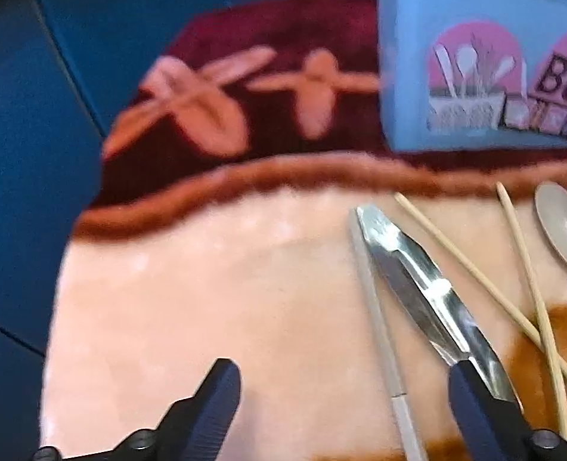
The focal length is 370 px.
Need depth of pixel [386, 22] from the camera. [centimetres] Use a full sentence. From the look of it, pixel [386, 22] is 17.0 cm from the camera.
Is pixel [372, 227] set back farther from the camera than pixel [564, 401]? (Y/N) Y
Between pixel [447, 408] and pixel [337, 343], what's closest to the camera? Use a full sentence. For pixel [447, 408] versus pixel [337, 343], closer to the camera is pixel [447, 408].
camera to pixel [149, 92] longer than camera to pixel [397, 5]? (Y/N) Y
